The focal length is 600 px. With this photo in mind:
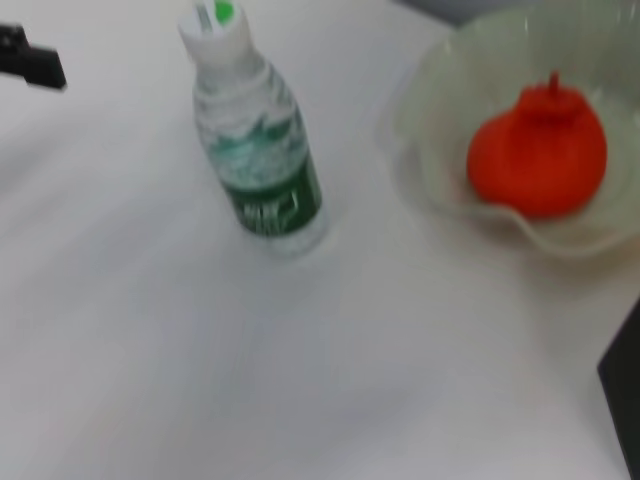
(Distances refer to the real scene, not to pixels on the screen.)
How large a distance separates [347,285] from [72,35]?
0.407 metres

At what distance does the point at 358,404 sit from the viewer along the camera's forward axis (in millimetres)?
353

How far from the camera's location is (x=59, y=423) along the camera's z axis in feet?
1.233

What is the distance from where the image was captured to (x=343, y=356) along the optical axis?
0.371m

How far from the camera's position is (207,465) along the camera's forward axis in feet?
1.137

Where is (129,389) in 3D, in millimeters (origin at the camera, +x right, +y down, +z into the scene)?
(-123, 92, 381)

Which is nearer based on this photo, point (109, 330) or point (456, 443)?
point (456, 443)

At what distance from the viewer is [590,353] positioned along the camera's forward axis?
349 millimetres

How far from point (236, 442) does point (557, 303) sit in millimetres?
208

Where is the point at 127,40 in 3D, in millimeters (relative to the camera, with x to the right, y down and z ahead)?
(-190, -192, 584)

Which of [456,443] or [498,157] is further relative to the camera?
[498,157]

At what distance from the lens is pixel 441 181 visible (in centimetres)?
38.1

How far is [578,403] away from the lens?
33.4cm

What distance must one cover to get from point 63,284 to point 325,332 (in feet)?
0.643

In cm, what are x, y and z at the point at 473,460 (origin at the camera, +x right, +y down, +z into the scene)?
(7.8, 11.7, 32.6)

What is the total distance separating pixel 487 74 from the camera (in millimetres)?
445

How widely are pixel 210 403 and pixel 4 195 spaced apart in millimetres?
265

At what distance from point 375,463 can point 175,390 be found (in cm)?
13.1

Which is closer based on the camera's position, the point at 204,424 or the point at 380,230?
the point at 204,424

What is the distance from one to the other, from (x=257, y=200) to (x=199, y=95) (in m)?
0.071

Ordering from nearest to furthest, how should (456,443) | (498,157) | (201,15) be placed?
(201,15), (456,443), (498,157)

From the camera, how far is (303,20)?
1.838 ft

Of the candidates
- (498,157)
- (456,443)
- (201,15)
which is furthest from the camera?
(498,157)
